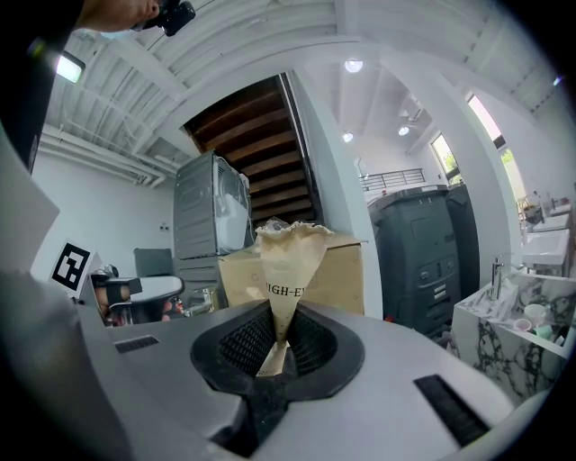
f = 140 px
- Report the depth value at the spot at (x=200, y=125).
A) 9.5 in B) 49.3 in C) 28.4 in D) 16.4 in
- B
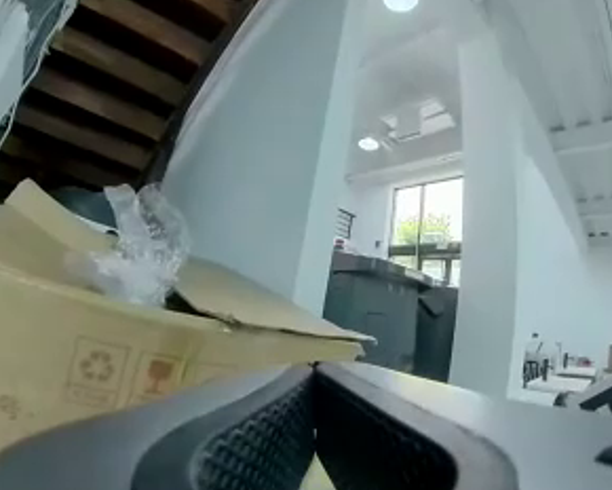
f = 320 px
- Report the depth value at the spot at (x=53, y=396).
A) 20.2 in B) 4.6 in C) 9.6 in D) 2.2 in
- C
